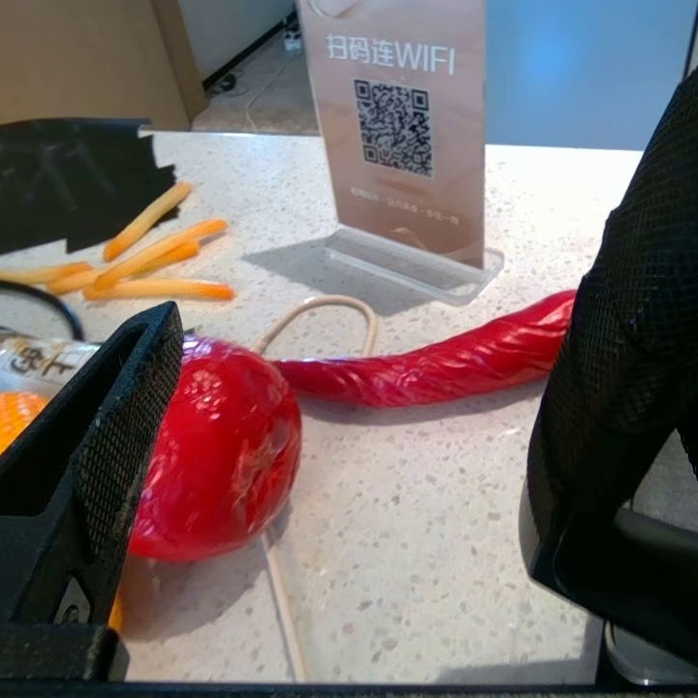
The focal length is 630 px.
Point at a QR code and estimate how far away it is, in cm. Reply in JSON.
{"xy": [396, 124], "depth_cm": 31.1}
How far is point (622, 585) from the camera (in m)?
0.131
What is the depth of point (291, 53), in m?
3.199
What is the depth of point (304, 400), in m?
0.291
